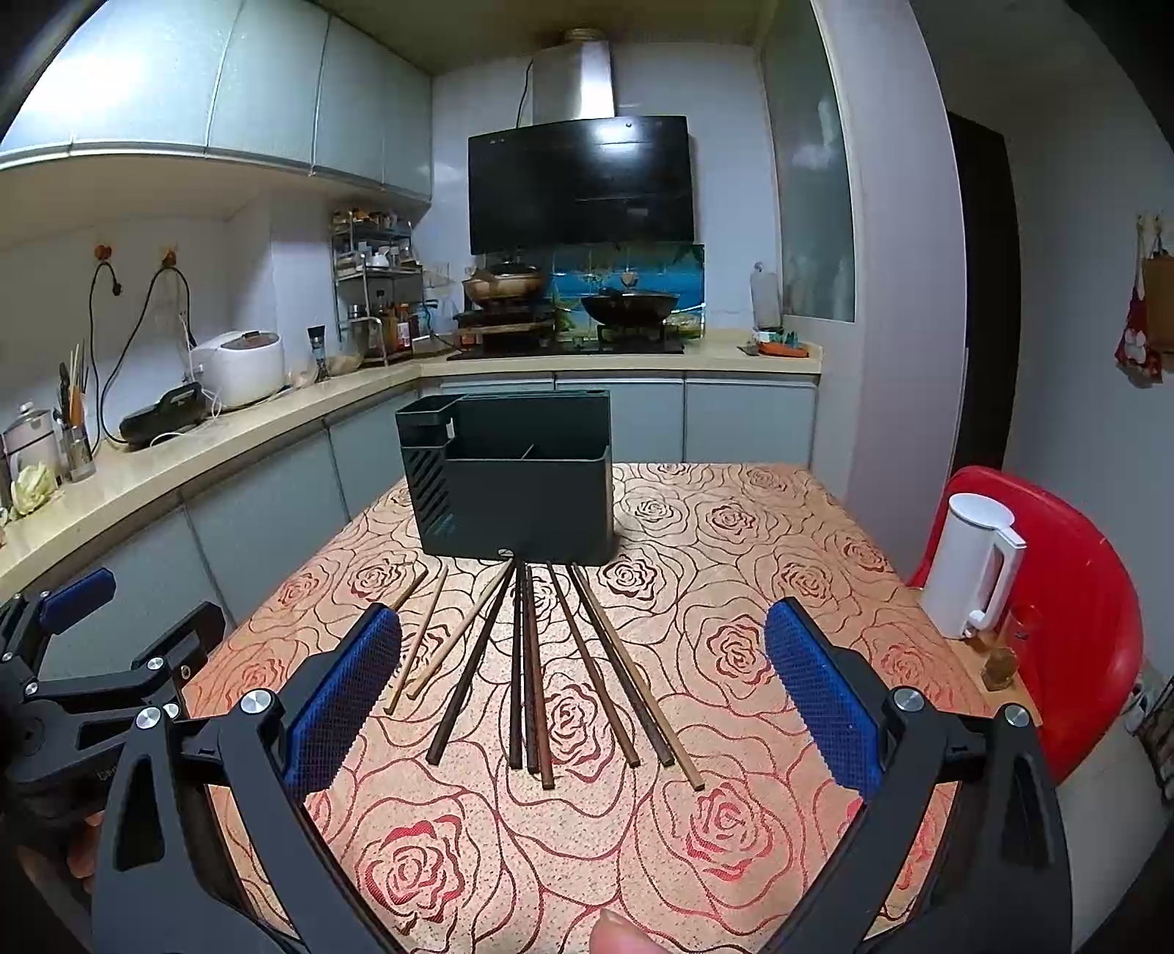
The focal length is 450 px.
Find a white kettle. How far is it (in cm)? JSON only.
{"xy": [963, 597], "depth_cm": 52.6}
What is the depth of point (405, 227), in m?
1.561
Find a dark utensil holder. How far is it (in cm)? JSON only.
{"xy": [503, 472], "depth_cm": 42.3}
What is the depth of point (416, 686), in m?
0.291
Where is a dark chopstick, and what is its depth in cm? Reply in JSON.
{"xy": [650, 726], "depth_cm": 25.8}
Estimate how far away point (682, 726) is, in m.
0.259
